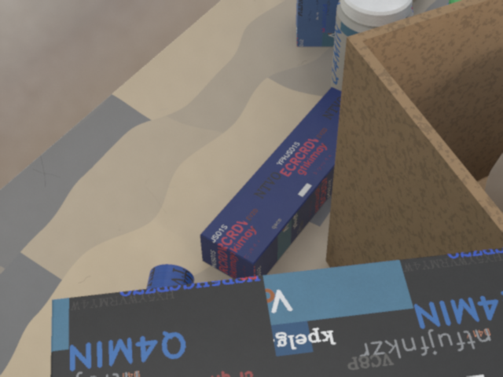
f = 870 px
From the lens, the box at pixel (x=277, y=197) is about 25.7 in away.
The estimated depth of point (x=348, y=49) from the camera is 19.3 in.
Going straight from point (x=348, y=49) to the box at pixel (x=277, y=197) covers 7.3 in.
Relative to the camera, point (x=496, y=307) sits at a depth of 11.0 in.
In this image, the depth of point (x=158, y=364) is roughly 10.6 in.
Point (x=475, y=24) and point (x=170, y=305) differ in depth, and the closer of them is point (x=170, y=305).
